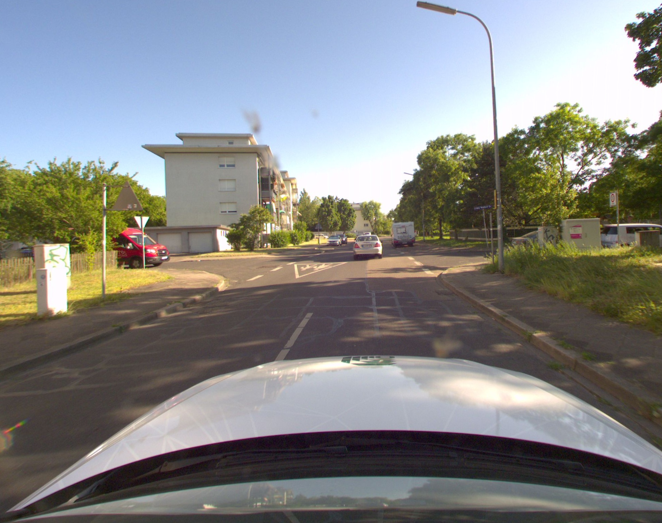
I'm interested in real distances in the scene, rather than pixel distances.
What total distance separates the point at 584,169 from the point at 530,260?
2013 cm

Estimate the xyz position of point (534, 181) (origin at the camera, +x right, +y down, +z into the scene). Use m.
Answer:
(9.11, -3.50, 13.48)

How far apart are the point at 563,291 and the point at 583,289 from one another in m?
0.37

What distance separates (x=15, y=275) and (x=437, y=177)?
3173cm

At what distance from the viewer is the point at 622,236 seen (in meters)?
15.4

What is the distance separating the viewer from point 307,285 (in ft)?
34.0

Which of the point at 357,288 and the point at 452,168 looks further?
the point at 452,168

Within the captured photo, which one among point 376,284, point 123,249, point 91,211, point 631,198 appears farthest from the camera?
point 631,198

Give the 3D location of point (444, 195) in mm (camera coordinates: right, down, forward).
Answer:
(12213, -6952, 33314)

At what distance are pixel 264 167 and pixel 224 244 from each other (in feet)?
35.0

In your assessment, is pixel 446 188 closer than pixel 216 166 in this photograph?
Yes

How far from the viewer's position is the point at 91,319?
7.28 m

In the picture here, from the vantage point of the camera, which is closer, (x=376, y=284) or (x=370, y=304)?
(x=370, y=304)

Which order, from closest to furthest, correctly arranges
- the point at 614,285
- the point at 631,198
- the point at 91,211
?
the point at 614,285 → the point at 91,211 → the point at 631,198

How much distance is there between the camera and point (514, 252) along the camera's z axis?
454 inches

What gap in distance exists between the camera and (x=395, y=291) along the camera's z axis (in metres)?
8.78

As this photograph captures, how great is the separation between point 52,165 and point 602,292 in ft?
68.4

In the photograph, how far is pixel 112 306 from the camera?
849 cm

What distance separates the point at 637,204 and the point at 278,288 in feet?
104

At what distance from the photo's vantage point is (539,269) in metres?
8.73

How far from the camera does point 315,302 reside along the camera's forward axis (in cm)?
770

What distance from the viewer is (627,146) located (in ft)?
75.5

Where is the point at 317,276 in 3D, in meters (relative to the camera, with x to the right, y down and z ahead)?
(-0.45, 0.51, 12.41)
